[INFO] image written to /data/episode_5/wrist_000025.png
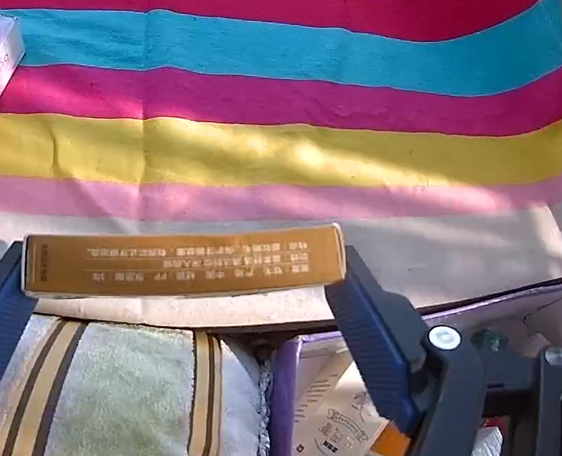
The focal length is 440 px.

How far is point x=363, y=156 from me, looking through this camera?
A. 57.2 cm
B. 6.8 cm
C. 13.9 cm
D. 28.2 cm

D

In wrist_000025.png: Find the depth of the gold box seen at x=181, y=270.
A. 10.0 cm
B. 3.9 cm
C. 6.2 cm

A

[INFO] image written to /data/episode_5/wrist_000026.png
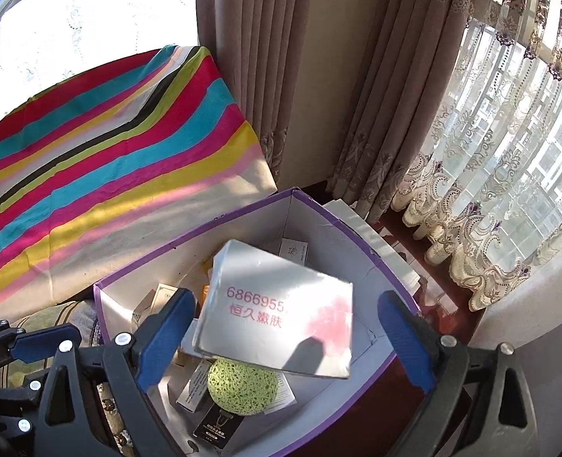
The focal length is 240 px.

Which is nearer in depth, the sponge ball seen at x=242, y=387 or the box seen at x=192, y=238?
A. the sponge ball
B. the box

A

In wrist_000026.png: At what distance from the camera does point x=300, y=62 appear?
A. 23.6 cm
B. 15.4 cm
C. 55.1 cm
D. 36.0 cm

C

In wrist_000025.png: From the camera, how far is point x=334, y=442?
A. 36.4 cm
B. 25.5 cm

B

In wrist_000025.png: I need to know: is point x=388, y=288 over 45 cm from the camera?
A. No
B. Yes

A

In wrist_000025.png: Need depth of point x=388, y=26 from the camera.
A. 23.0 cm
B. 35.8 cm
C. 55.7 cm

B

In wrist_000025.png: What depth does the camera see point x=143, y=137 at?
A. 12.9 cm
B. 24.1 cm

B

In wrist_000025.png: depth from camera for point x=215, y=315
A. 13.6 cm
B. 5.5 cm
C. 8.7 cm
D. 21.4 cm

D

